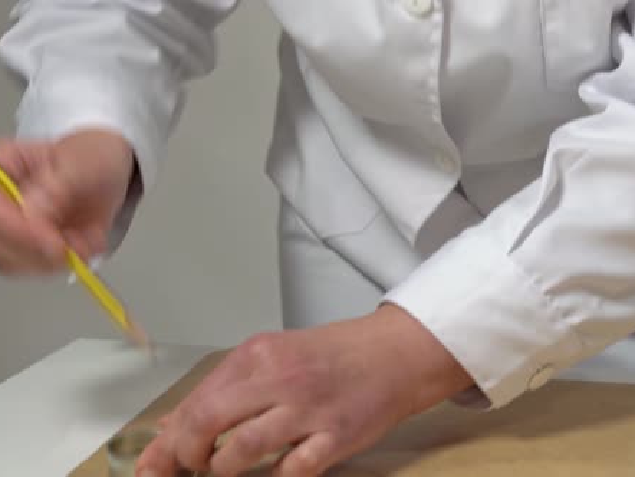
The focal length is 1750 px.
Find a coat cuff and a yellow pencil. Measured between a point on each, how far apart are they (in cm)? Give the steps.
Coat cuff: at (489, 319), depth: about 102.8 cm
Yellow pencil: at (72, 256), depth: about 103.4 cm
Offset across the image: about 24.8 cm
Depth offset = 103.4 - 102.8 = 0.6 cm
Total distance = sqrt(offset across the image^2 + depth offset^2) = sqrt(24.8^2 + 0.6^2) = 24.8 cm
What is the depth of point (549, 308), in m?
1.03
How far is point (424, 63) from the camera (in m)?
1.11
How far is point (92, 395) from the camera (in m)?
1.15
